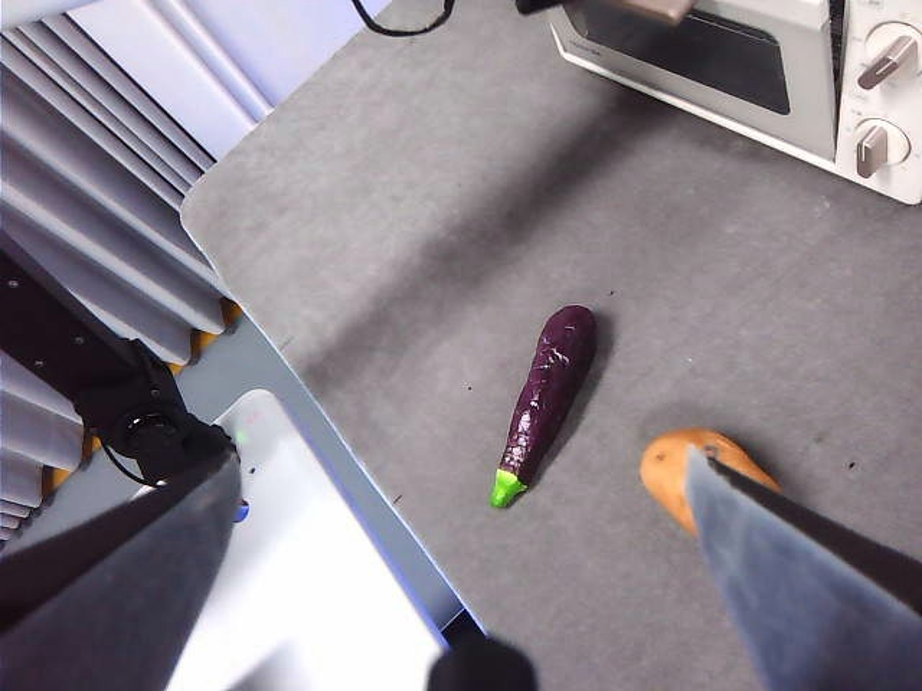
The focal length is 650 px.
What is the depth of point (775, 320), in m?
0.479
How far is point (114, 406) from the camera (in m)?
0.510
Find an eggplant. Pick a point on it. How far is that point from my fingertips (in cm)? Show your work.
Where the fingertips would meet: pixel (472, 468), depth ≈ 13.4 cm
Eggplant: pixel (551, 380), depth ≈ 48.9 cm
Ahead = object depth − fingertip depth = 48.9 − 13.4 = 35.5 cm
Right of the fingertips ≈ 5.9 cm
Down from the fingertips ≈ 0.3 cm
Distance = √(ahead² + right² + down²) = √(35.5² + 5.9² + 0.3²) = 36.0 cm
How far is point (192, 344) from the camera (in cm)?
179.9
